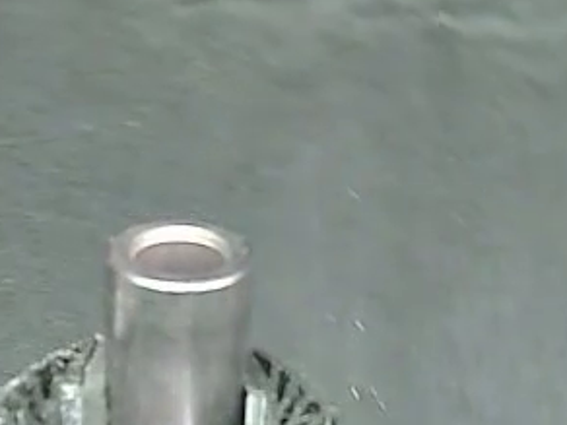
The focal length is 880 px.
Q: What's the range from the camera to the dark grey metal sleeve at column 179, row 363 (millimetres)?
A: Estimated at 110 millimetres.
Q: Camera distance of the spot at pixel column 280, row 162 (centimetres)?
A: I'd estimate 23.7 centimetres.
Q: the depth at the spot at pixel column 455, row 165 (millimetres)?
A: The depth is 244 millimetres.
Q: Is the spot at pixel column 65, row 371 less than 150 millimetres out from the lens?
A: Yes.
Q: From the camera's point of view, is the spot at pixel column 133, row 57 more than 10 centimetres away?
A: Yes.
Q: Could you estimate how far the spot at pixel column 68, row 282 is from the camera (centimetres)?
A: The spot at pixel column 68, row 282 sits about 23.8 centimetres away.
